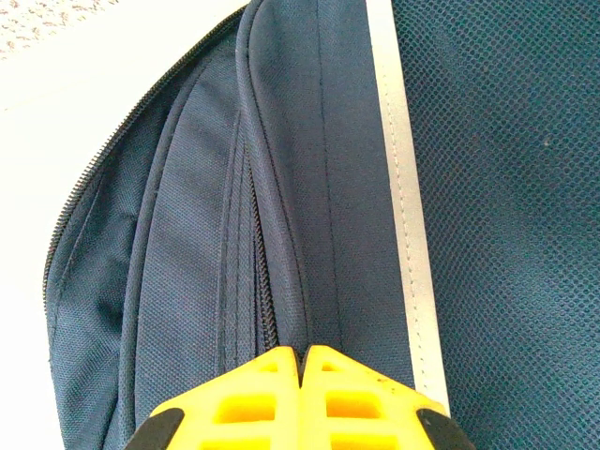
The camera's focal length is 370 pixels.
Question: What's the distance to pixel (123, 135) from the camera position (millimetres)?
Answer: around 145 millimetres

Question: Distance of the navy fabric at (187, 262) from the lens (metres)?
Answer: around 0.126 metres

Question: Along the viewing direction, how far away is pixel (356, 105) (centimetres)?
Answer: around 12.9 centimetres

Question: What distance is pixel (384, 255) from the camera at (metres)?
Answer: around 0.124 metres

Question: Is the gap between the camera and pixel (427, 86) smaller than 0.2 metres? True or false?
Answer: true

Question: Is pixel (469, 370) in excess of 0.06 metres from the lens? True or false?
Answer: true

